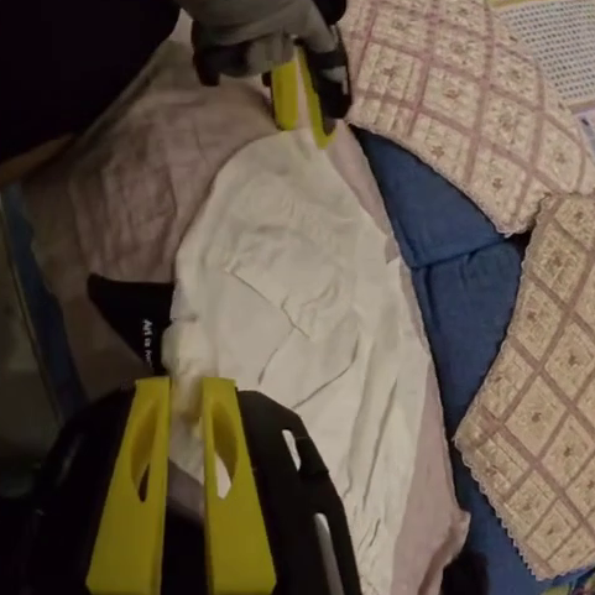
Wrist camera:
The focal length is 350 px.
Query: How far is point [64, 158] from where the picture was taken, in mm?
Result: About 291 millimetres
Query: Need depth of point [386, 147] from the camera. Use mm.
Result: About 818 millimetres
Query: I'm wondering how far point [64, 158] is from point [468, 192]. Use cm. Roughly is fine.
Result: About 80 centimetres
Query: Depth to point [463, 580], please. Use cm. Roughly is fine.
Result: About 49 centimetres
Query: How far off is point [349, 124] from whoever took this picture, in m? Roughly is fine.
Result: About 0.83 metres
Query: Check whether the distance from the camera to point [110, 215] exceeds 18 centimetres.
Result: Yes
